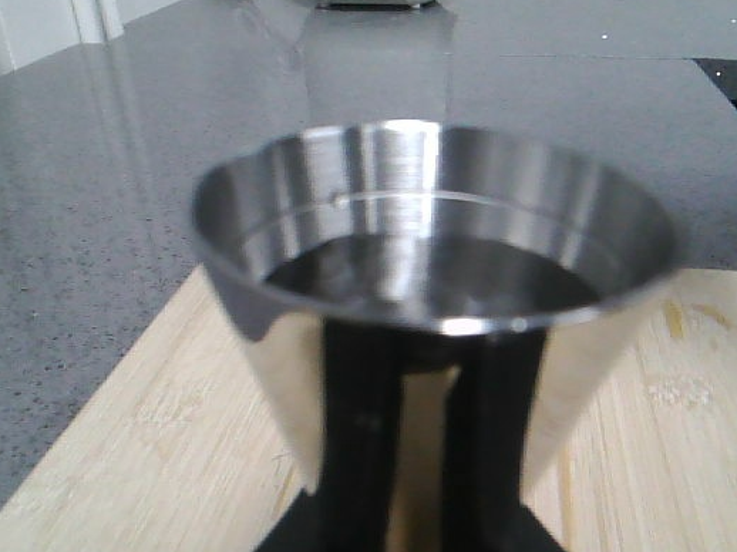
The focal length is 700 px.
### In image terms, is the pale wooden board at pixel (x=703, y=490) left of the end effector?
no

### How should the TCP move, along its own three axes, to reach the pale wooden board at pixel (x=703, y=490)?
8.1 centimetres to the right; 4.1 centimetres down; 6.3 centimetres forward

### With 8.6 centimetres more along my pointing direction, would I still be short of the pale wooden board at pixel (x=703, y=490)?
no

